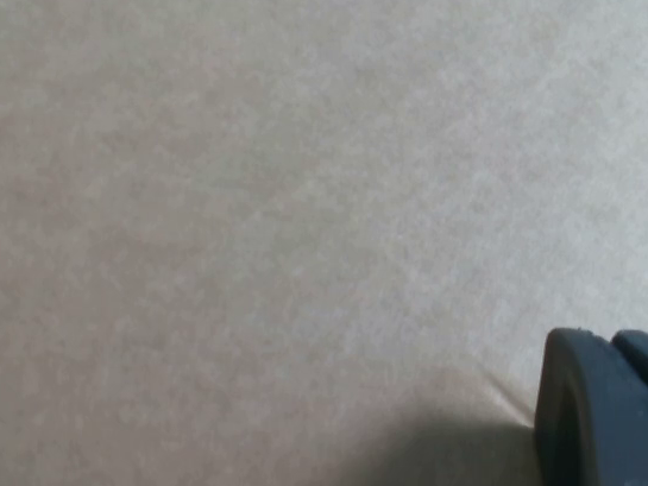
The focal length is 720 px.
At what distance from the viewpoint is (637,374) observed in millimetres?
102

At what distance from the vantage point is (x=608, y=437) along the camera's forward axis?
0.277 ft

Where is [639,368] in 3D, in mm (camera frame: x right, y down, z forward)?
(45, 18, 103)

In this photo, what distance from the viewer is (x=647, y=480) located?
0.249 feet

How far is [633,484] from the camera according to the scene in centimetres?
7.5

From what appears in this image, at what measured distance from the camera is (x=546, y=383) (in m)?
0.11

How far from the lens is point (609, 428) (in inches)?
3.41

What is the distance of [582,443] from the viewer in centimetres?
8.7

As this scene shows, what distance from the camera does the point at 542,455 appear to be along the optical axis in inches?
4.57

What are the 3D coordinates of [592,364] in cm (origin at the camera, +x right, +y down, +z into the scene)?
(3.8, 1.7, 10.4)

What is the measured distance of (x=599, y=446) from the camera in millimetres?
83
